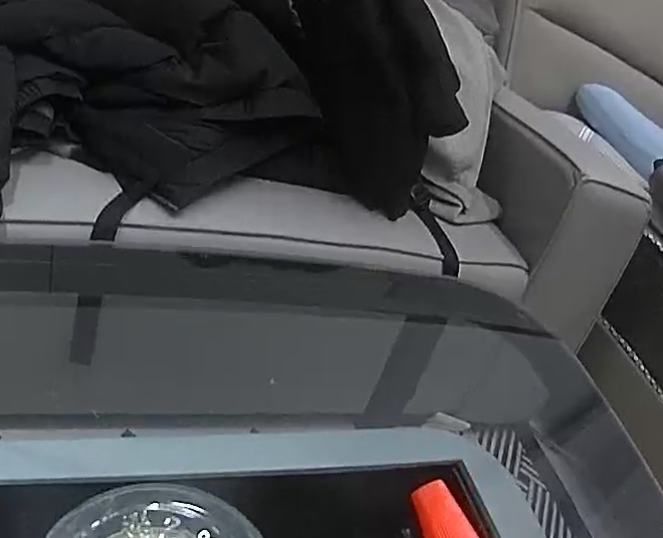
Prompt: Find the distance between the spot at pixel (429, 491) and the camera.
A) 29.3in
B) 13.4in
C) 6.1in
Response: C)

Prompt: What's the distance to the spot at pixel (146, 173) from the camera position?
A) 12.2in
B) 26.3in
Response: B)

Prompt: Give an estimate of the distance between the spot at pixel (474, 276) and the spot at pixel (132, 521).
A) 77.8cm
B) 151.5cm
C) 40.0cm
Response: A)

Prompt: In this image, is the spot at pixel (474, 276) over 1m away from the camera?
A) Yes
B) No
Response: B)

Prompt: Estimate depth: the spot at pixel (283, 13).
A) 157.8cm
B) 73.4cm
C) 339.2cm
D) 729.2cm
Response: B)

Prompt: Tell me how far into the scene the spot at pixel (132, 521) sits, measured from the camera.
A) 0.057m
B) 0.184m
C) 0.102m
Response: C)

